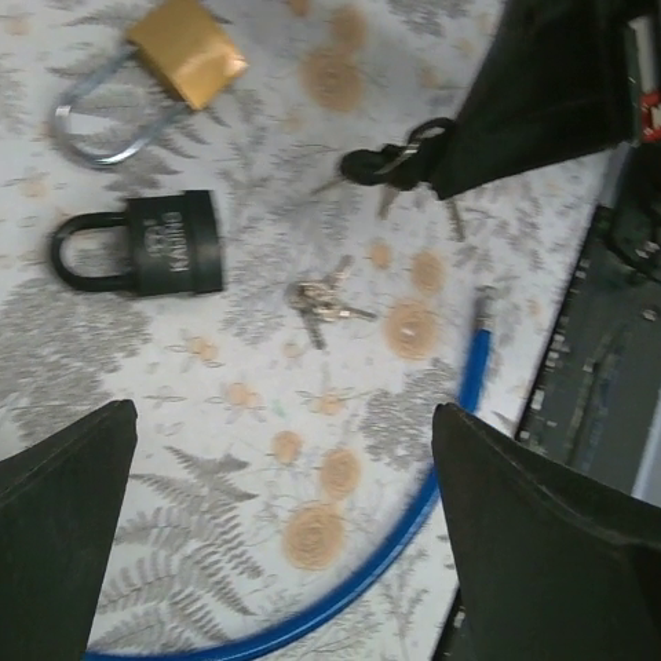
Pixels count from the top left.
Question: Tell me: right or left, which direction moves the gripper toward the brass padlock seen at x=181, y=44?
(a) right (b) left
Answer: b

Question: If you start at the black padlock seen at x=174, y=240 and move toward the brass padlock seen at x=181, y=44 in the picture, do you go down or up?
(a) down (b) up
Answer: b

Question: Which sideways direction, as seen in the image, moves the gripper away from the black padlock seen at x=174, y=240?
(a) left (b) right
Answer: b

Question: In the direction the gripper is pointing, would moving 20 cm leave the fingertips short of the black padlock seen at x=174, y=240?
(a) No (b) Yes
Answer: a

